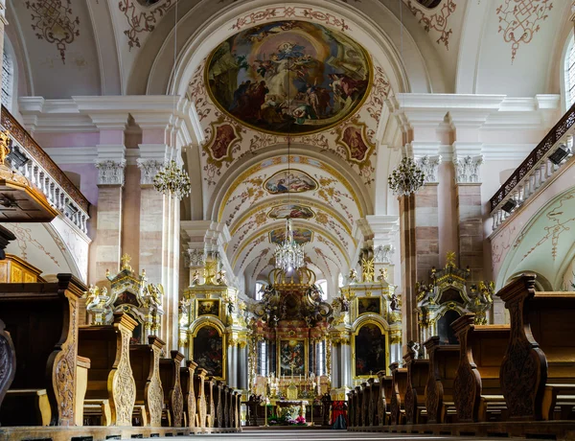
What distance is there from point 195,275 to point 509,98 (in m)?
11.2

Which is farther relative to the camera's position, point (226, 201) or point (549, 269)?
point (226, 201)

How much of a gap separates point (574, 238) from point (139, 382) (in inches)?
396

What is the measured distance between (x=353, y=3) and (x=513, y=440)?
14648mm

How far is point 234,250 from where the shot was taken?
31797mm

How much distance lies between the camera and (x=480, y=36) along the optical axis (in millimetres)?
17016

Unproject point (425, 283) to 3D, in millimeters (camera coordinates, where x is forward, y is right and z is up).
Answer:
(16344, 2775, -1258)

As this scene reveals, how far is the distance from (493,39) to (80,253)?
31.5 feet

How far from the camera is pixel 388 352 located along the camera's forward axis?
24.0 m

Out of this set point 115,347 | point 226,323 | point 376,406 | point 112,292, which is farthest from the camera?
point 226,323

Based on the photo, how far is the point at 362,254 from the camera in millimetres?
26750

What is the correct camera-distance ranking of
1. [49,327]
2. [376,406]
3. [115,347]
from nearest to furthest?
1. [49,327]
2. [115,347]
3. [376,406]

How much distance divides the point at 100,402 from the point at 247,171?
58.7 ft

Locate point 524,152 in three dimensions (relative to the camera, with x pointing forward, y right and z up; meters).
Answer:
(17.56, 5.11, 1.45)

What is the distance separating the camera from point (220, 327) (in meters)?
23.5

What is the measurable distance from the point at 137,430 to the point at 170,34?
39.2 feet

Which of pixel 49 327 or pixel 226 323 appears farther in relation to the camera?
pixel 226 323

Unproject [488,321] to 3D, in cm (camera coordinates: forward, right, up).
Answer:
(1619, 398, -201)

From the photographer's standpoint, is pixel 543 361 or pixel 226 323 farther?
pixel 226 323

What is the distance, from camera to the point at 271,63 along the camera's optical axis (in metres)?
22.3

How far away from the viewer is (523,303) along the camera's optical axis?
5.89m

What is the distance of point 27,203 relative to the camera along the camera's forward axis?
25.5 feet

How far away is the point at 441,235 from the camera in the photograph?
16859 millimetres
